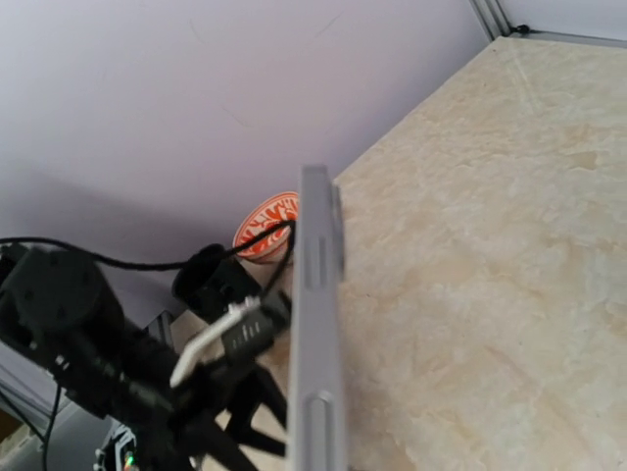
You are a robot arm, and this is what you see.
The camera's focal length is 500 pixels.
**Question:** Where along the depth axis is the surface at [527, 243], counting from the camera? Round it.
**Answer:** Roughly 0.45 m

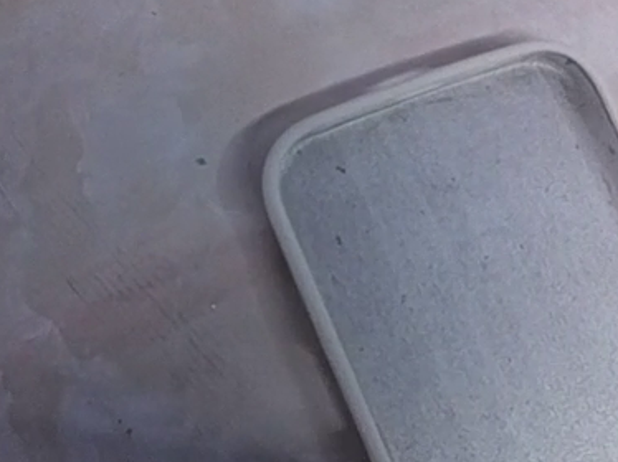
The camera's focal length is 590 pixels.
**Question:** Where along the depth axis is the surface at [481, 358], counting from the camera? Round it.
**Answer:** Roughly 0.12 m

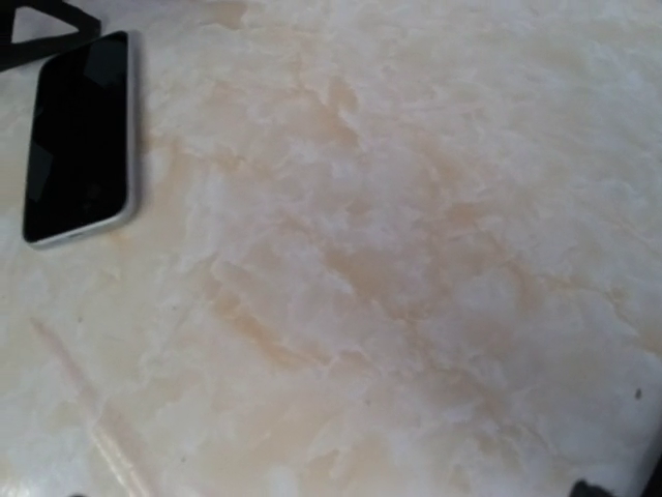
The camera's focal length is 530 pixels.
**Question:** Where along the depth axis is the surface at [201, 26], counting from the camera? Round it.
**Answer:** Roughly 0.33 m

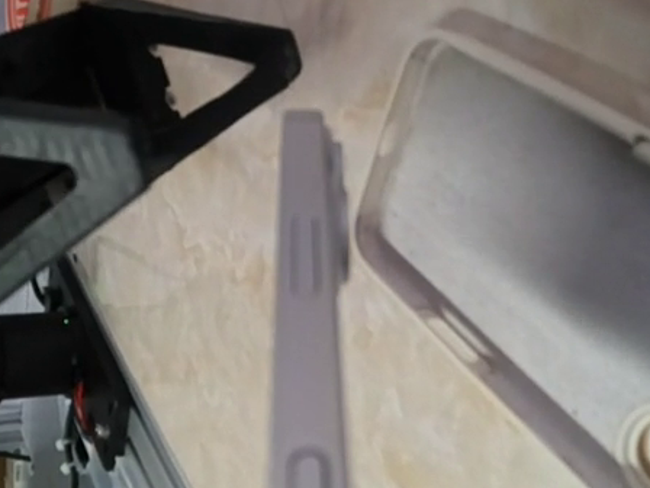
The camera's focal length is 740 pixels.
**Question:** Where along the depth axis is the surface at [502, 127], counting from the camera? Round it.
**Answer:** Roughly 0.19 m

